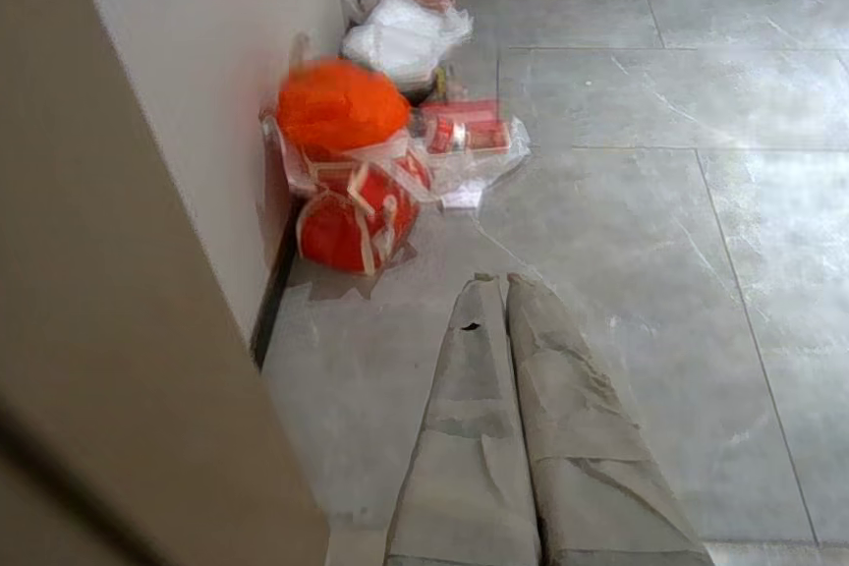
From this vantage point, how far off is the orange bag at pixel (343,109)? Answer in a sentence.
I'd say 88.5 cm.

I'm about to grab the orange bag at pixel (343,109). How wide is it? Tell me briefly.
roughly 18.8 cm

